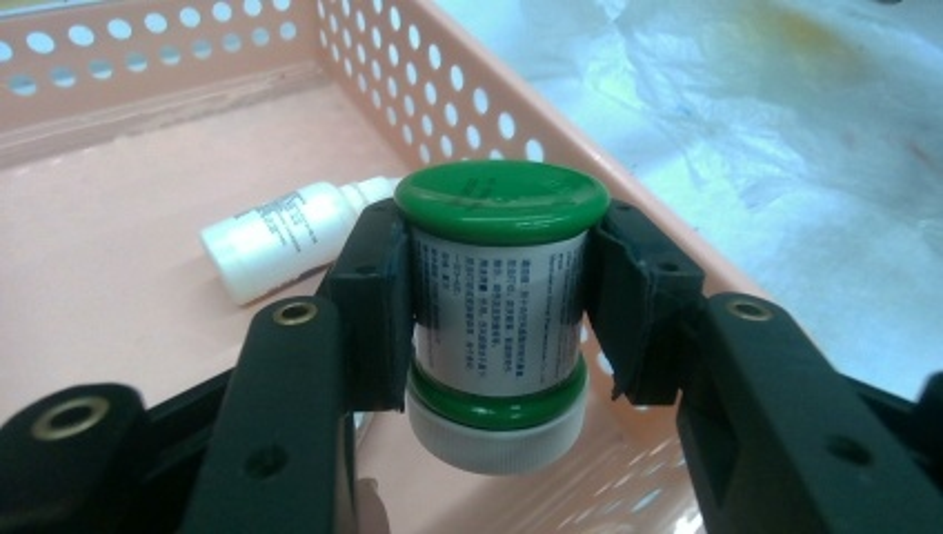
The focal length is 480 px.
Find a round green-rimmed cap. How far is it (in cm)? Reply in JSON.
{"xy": [499, 203], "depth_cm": 9.1}
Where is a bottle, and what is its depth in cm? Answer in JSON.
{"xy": [283, 239], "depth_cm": 17.4}
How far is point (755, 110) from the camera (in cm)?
30.6
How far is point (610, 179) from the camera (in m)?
0.137
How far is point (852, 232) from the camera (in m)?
0.254
